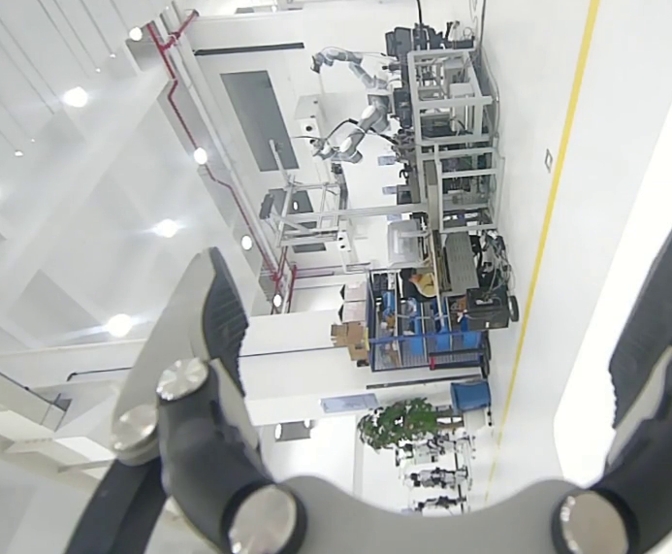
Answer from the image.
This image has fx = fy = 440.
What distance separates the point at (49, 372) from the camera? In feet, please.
Approx. 13.6 feet.
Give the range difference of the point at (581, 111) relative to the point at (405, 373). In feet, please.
Approx. -13.3 feet.
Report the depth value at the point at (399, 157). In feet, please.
Approx. 13.3 feet.
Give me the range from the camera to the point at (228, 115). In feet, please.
Approx. 21.8 feet.
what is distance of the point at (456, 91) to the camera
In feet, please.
Approx. 12.4 feet.
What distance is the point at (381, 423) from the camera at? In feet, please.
Approx. 20.3 feet.
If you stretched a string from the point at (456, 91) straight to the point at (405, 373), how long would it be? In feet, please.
Approx. 12.5 feet.
